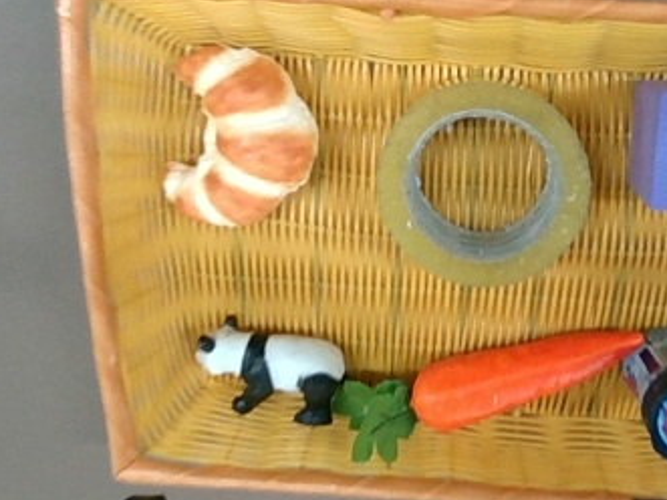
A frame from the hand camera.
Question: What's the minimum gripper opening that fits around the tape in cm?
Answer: 11cm

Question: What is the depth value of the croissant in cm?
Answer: 41cm

